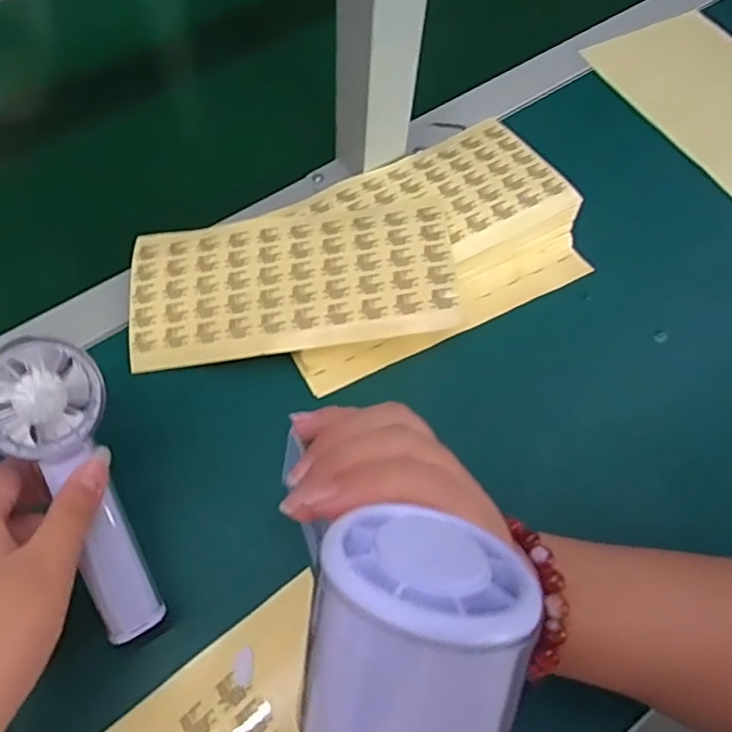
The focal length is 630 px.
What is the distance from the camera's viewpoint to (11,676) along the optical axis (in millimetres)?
245

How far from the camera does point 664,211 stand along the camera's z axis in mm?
559

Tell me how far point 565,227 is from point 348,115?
178 millimetres

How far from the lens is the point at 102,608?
306mm

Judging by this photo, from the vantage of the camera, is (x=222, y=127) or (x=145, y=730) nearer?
(x=145, y=730)

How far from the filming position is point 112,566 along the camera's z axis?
1.010 feet

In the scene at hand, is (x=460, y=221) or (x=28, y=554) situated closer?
(x=28, y=554)

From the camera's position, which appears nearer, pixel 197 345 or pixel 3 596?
pixel 3 596

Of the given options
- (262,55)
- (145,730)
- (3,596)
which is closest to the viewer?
(3,596)

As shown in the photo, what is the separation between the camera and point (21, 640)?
0.25 meters

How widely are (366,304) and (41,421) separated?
198 millimetres

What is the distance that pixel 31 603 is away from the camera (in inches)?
10.12

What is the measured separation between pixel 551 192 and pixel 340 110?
0.16m

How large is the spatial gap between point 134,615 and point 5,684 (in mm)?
73

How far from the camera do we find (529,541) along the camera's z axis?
29.7cm

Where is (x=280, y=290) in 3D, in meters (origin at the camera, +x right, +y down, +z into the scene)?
(-0.057, -0.052, 0.402)

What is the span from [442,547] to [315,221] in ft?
0.96

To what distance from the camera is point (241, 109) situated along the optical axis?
0.83 metres

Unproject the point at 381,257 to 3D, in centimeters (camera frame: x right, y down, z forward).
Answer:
(0.8, -7.3, 40.5)

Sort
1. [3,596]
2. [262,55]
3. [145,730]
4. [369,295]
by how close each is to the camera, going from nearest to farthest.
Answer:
[3,596] < [145,730] < [369,295] < [262,55]

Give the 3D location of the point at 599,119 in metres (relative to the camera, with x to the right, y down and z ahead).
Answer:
(0.212, -0.230, 0.575)

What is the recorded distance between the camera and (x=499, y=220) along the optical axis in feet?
1.43

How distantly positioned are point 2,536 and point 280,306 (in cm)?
20.3
